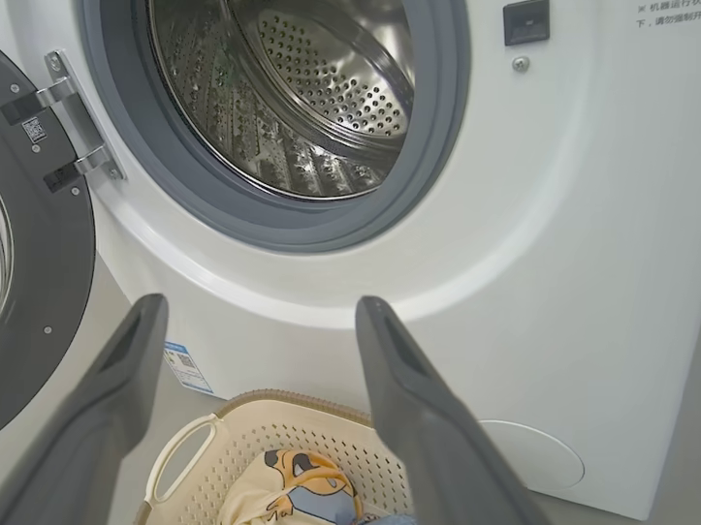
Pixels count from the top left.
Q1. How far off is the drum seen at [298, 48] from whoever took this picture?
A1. 27.6 in.

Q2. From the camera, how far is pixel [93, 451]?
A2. 2.5 in.

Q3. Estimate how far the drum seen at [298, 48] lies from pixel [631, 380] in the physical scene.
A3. 22.7 in.

